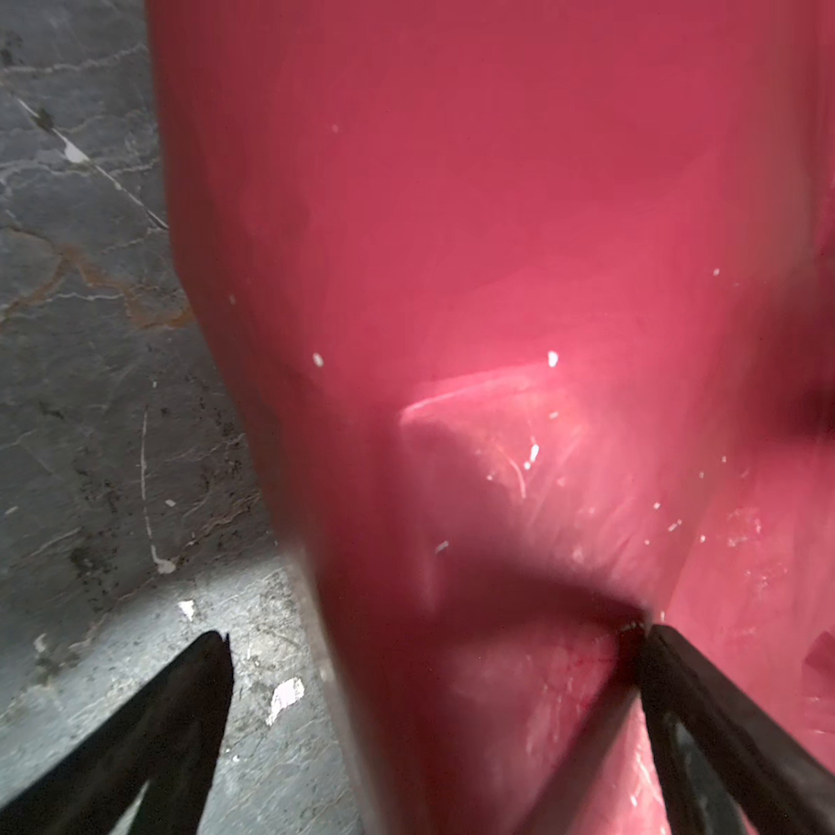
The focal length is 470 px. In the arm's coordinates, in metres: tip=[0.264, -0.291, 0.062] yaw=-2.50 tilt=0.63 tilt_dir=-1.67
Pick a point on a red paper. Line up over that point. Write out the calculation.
Red paper: pixel (517, 216)
Spot straight below the gripper: (431, 666)
Offset right in the picture ≈ -0.004 m
Offset up in the picture ≈ 0.074 m
Picture right, in the arm's axes = (cos(yaw), sin(yaw)) = (cos(-2.50), sin(-2.50)) = (-0.801, -0.598)
Picture up, in the arm's axes = (-sin(yaw), cos(yaw)) = (0.598, -0.801)
Move = offset right · picture right + offset up · picture up = -0.004 · (-0.801, -0.598) + 0.074 · (0.598, -0.801) = (0.047, -0.057) m
Target = tip + move = (0.264, -0.291) + (0.047, -0.057) = (0.311, -0.348) m
Distance to move = √(0.047² + (-0.057)²) = 0.074 m
Lined up before the move (within 0.02 m)? 0.074 ≥ 0.02, so no
